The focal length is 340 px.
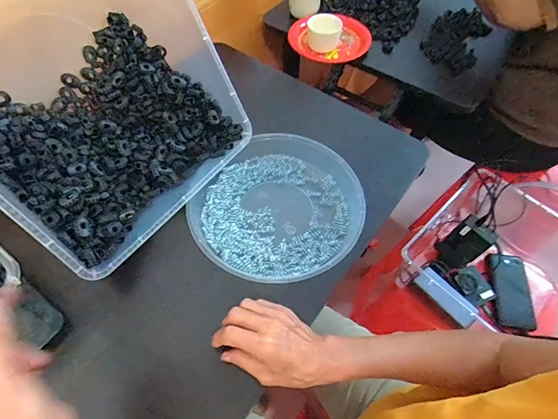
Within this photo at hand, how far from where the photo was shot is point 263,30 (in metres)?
0.80

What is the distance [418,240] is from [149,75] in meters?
0.66

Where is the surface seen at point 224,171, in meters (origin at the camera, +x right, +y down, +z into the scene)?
(-0.084, -0.057, 0.522)

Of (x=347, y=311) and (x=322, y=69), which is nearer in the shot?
(x=322, y=69)

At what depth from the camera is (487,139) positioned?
90.1 centimetres

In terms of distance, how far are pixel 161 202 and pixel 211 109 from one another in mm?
151

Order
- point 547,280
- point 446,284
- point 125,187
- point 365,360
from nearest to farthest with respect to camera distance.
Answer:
1. point 365,360
2. point 125,187
3. point 446,284
4. point 547,280

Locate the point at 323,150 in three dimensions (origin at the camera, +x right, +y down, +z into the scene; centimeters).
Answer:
(6.7, -9.0, 51.5)

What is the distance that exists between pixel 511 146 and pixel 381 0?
0.49 metres

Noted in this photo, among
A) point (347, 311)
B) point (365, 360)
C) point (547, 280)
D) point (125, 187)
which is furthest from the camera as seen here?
point (347, 311)

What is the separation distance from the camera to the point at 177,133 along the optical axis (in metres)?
0.49

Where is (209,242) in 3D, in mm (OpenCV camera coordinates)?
(-93, 45, 456)

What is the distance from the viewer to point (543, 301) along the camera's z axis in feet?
2.54

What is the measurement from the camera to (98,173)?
441 millimetres

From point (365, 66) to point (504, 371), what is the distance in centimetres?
60.3

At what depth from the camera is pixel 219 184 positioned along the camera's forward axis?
511 mm

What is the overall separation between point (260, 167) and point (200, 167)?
93 mm

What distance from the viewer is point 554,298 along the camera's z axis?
0.76 meters

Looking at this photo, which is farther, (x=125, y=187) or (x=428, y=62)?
(x=428, y=62)

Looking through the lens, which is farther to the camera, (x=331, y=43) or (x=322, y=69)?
(x=322, y=69)

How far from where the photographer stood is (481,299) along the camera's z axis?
2.291ft

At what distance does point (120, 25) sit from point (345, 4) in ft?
1.76

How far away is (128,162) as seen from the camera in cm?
46.1
